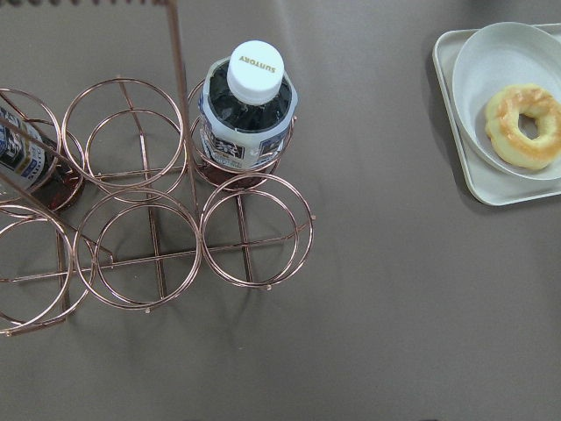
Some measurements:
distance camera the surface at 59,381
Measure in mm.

About 365 mm from the camera.

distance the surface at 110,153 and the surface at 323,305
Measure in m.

~0.267 m

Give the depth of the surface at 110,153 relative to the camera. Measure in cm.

About 41.1 cm.

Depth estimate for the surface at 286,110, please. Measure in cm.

Looks like 25.6 cm.

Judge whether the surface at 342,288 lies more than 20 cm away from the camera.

Yes

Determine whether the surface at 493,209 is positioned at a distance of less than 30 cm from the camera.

No

